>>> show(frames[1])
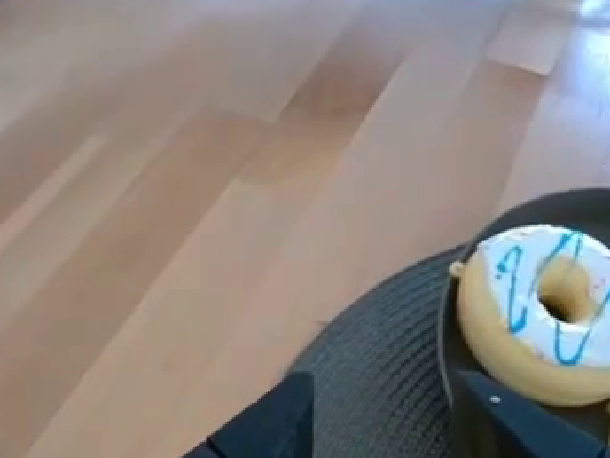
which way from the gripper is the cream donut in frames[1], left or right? right
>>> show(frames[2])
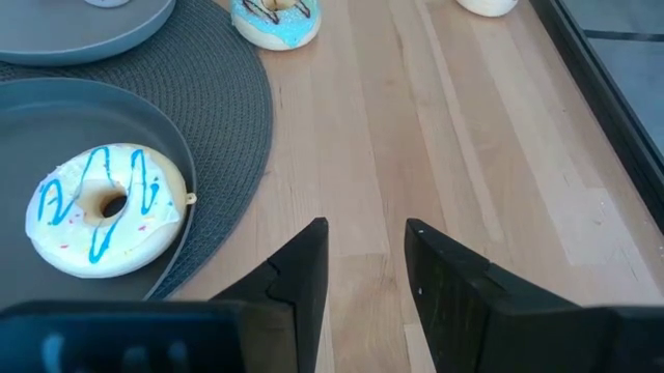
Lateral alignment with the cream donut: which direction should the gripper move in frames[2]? left
